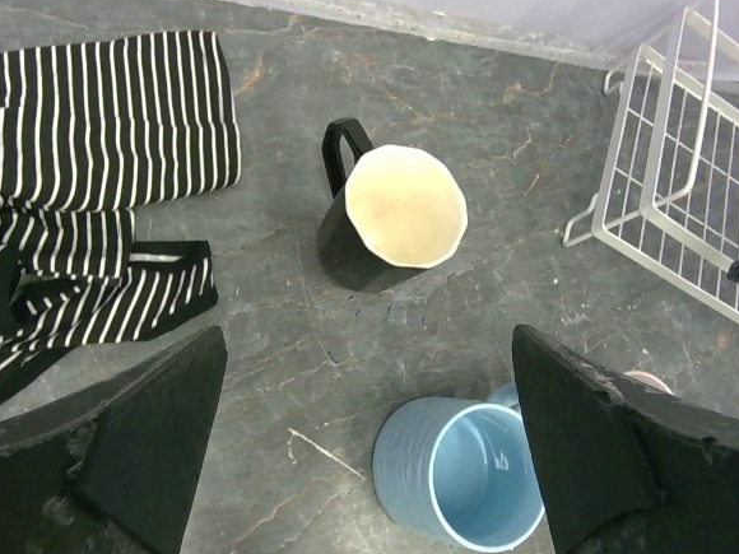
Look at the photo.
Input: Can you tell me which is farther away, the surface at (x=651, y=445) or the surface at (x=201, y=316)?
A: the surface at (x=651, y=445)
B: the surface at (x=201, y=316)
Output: B
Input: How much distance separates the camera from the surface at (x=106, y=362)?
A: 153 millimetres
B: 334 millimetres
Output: B
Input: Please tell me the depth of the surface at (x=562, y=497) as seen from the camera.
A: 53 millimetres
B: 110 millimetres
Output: B
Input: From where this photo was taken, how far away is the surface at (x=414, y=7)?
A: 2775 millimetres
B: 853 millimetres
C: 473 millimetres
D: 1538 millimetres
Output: C
